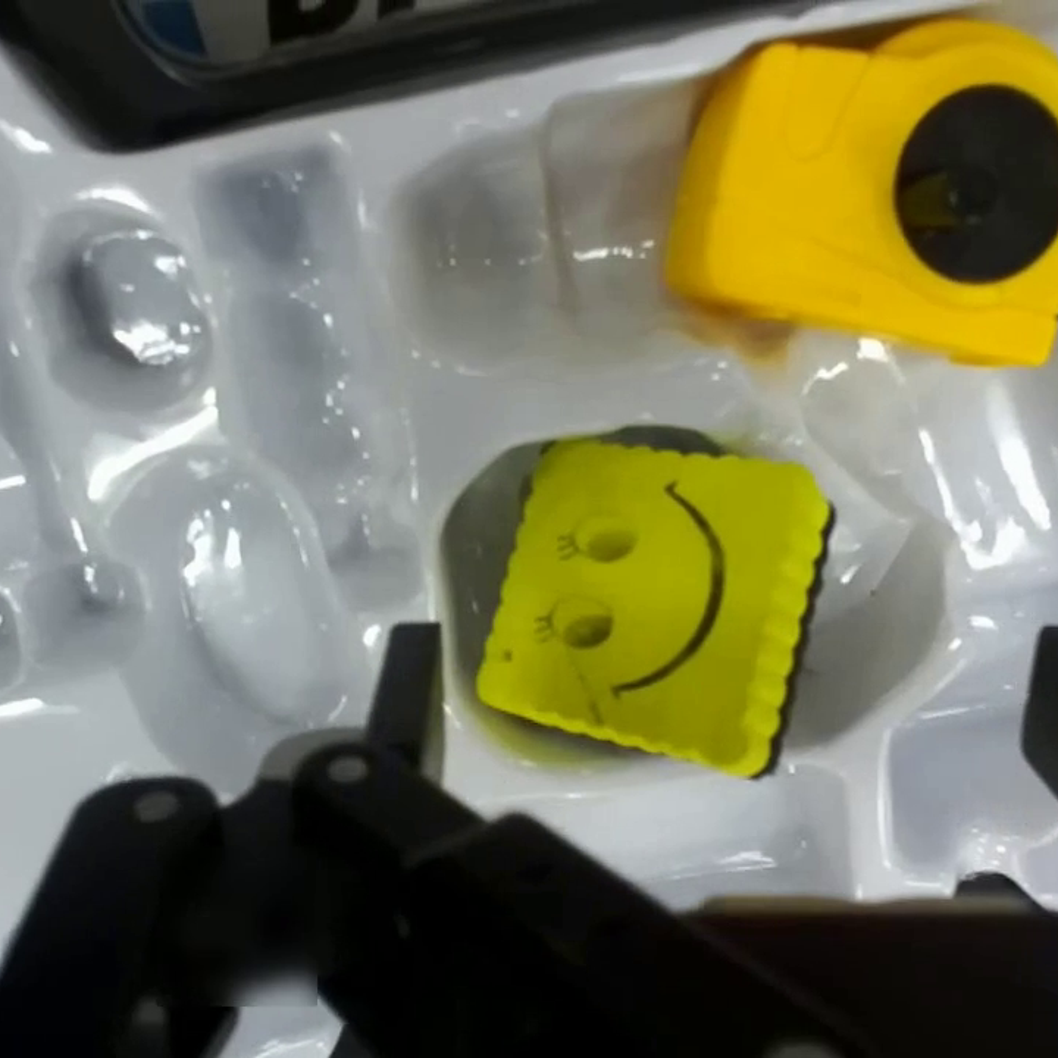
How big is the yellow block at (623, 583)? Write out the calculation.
Real span ≈ 5.0 cm
Endpoints: (514, 555), (803, 629)
Span in the image = √((803 - 514)² + (629 - 555)²) = 298 px
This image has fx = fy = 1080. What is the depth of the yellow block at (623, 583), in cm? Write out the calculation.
Distance from the camera = focal length · real span / span in the image = 1080 · 5.0 / 298 = 18.1 cm
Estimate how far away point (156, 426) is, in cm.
17.6
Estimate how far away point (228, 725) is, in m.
0.199
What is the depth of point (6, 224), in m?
0.157
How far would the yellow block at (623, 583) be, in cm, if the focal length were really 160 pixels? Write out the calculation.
Distance from the camera = focal length · real span / span in the image = 160 · 5.0 / 298 = 2.7 cm
